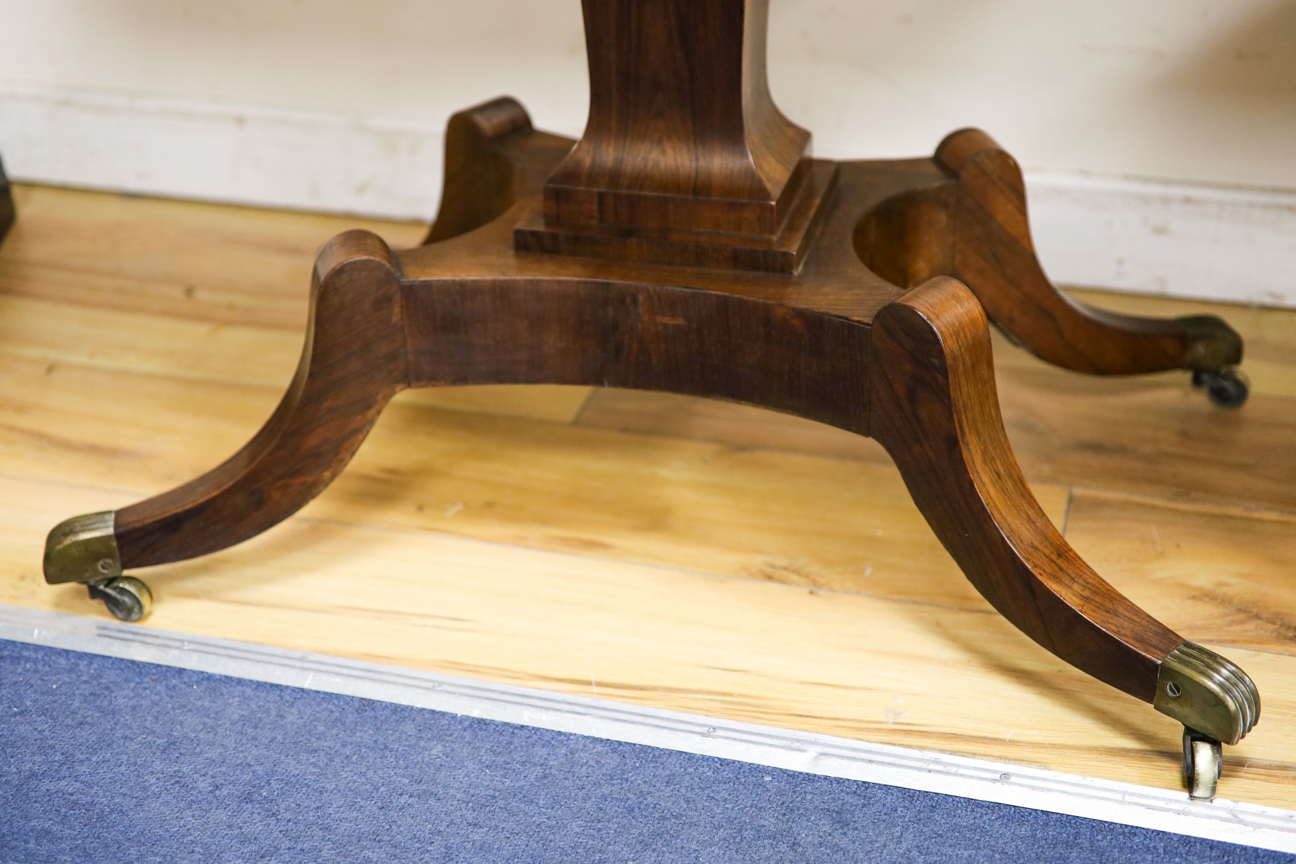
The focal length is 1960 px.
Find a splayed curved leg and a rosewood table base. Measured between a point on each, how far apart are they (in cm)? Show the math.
Splayed curved leg: at (1014, 526), depth ≈ 114.7 cm
Rosewood table base: at (743, 344), depth ≈ 121.8 cm
Offset across the image ≈ 19.0 cm
Depth offset = 121.8 − 114.7 = 7.1 cm
Straight-line distance = √(offset across the image² + depth offset²) = √(19.0² + 7.1²) = 20.3 cm
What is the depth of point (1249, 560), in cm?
131.3
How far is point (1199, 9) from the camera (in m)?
1.581
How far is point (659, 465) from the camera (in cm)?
144.7
